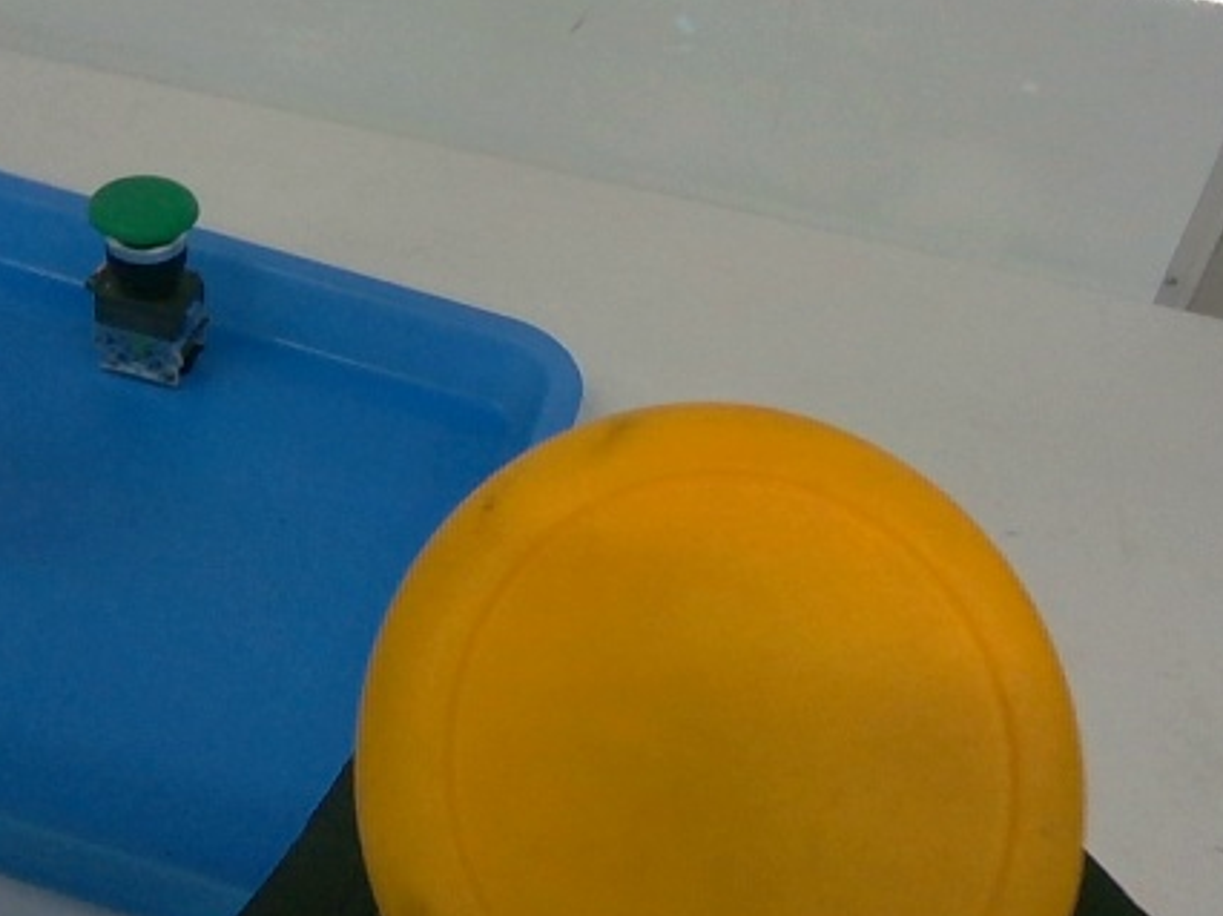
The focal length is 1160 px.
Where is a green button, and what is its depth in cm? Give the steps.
Pixel: (144, 208)
Opposite edges: (90, 212), (196, 212)
Span in pixels = 196 - 90 = 106 px
Physical span ~ 3.5 cm
Depth = focal length * physical span / span in pixels = 1160 * 3.5 / 106 = 38.3 cm
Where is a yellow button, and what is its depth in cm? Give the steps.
Pixel: (719, 750)
Opposite edges: (363, 722), (1072, 722)
Span in pixels = 1072 - 363 = 709 px
Physical span ~ 4.0 cm
Depth = focal length * physical span / span in pixels = 1160 * 4.0 / 709 = 6.5 cm
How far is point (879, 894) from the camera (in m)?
0.06
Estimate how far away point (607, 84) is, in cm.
61.3
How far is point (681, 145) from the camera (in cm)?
62.3
